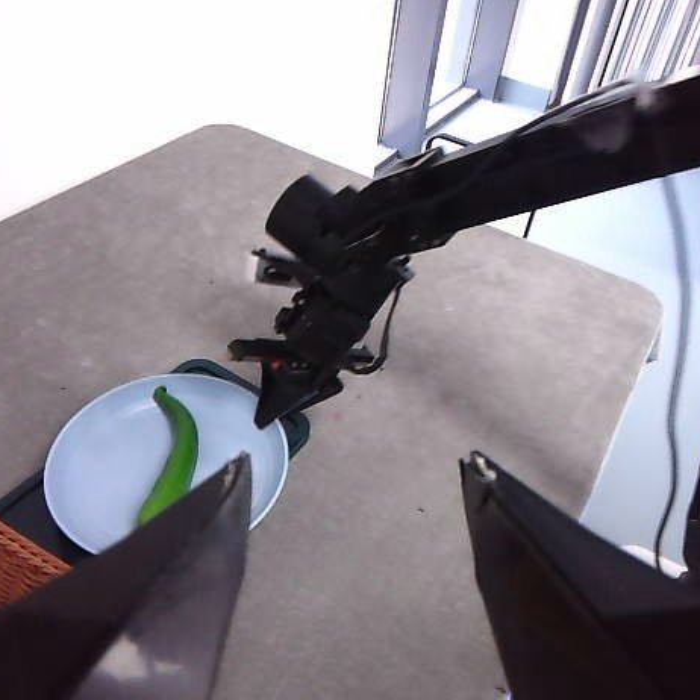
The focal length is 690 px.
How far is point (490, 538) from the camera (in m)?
0.095
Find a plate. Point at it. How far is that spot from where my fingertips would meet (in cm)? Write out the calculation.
Where the fingertips would meet: pixel (359, 476), depth ~ 13.3 cm
Plate: pixel (108, 456), depth ~ 63.0 cm
Ahead = object depth - fingertip depth = 63.0 - 13.3 = 49.7 cm
Right of the fingertips ~ -22.9 cm
Down from the fingertips ~ 8.2 cm
Straight-line distance = sqrt(ahead**2 + right**2 + down**2) = sqrt(49.7**2 + (-22.9)**2 + 8.2**2) = 55.3 cm
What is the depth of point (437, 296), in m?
0.877
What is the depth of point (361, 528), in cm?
60.6
